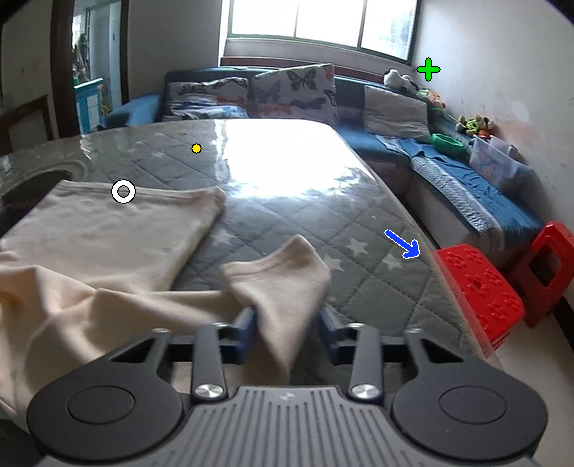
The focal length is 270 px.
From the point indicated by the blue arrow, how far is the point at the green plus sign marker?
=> Straight line: 297.0cm.
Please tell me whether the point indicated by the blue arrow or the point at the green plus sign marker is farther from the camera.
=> the point at the green plus sign marker
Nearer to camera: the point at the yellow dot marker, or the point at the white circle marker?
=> The point at the white circle marker is in front.
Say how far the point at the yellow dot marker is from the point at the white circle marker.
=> Straight line: 16.9cm.
